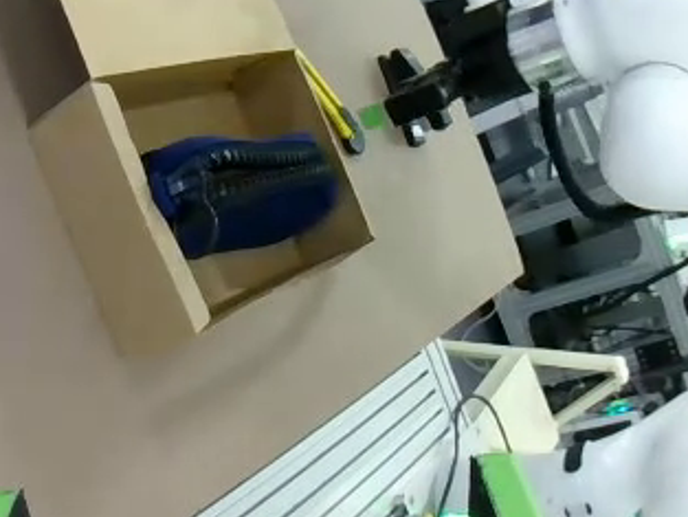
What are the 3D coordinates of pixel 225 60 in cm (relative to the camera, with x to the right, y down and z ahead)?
(-9.2, -15.7, 61.3)

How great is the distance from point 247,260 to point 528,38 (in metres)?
0.318

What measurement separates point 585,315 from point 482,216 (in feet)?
6.078

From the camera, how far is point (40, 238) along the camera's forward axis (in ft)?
1.719

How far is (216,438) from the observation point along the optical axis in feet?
1.978

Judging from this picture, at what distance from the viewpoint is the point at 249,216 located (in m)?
0.601

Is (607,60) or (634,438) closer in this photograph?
(607,60)

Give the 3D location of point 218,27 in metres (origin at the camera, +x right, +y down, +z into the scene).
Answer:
(-0.096, -0.183, 0.607)

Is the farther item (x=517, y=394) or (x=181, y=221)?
(x=517, y=394)

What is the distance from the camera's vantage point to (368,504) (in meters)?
0.933

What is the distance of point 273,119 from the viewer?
0.702 metres

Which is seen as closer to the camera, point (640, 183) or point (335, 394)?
point (640, 183)

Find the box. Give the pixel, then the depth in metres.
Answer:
(117,221), 0.512 metres

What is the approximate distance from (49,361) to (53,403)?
0.028 meters

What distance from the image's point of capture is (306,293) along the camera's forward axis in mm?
735

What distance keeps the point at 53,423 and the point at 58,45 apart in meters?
0.292

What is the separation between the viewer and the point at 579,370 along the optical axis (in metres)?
1.671

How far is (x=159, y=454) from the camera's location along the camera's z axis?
0.554 m
